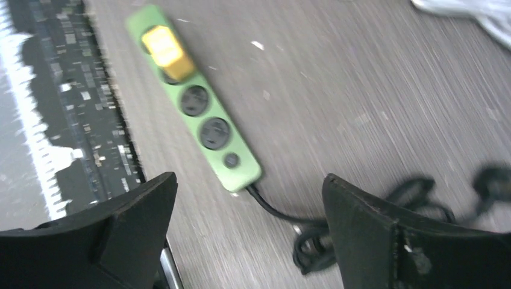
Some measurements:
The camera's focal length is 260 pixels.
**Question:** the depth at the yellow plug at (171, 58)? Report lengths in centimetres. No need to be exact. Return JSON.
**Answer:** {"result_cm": 25}

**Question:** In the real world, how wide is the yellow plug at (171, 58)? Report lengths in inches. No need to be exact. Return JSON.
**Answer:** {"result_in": 1}

